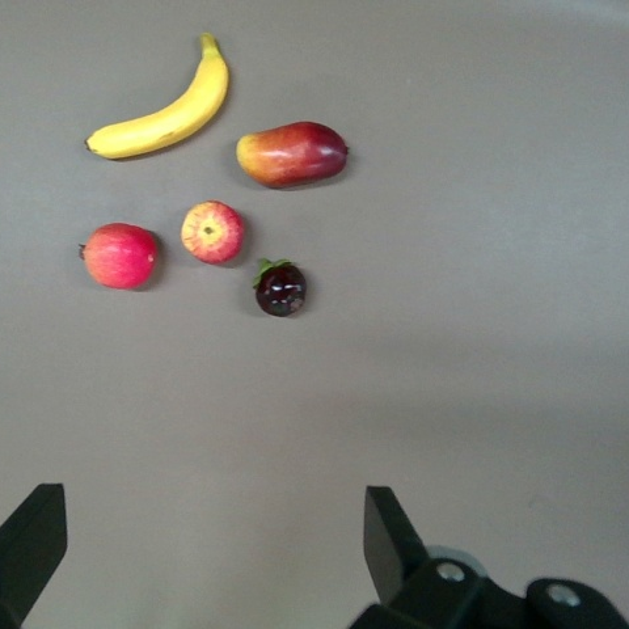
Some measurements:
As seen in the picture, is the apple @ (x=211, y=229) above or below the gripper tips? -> The apple @ (x=211, y=229) appears above the gripper tips in the picture.
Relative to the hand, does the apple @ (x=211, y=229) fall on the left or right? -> Left, as far as I can tell.
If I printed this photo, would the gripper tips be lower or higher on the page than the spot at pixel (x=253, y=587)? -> The gripper tips are higher in the photo.
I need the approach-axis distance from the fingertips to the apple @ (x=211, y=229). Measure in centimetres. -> I'd say 39.9 centimetres.
